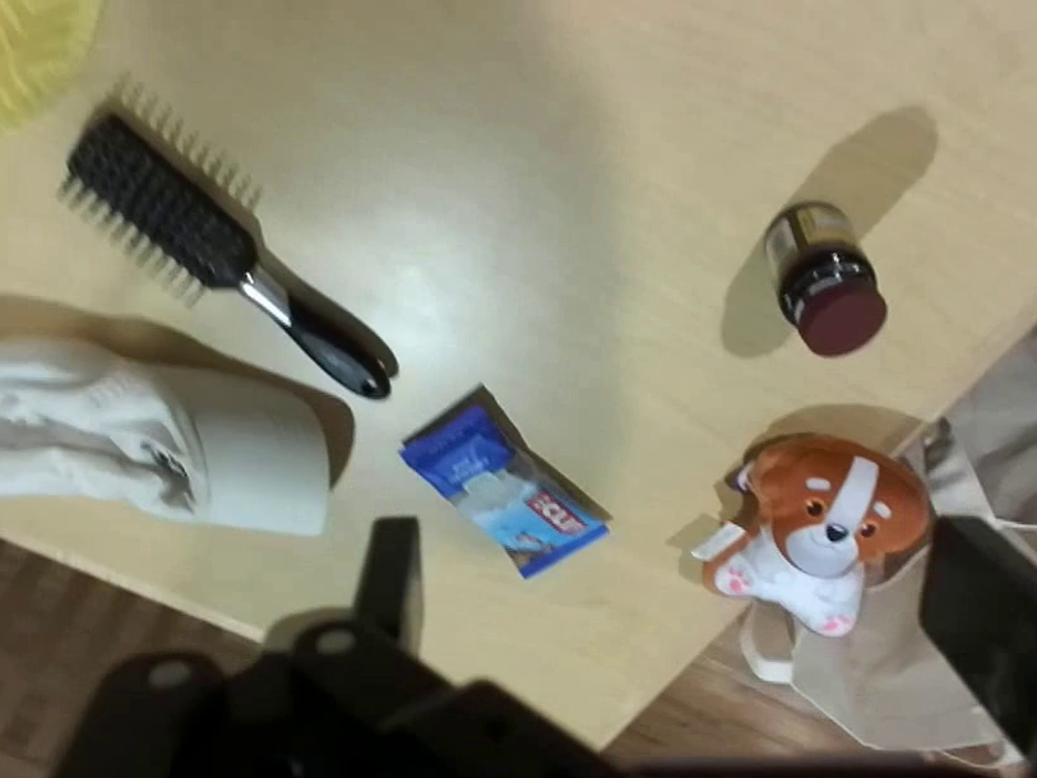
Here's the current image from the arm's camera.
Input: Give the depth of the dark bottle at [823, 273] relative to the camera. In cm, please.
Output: 44.0 cm or so.
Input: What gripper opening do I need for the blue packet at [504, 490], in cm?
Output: Probably around 6.0 cm.
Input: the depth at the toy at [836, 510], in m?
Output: I'd estimate 0.552 m.
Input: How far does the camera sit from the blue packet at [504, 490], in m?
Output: It's 0.612 m away.
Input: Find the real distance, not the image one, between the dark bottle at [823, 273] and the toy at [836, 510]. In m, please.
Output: They're about 0.169 m apart.
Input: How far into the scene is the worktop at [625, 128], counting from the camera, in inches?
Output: I'd estimate 19.1 in.
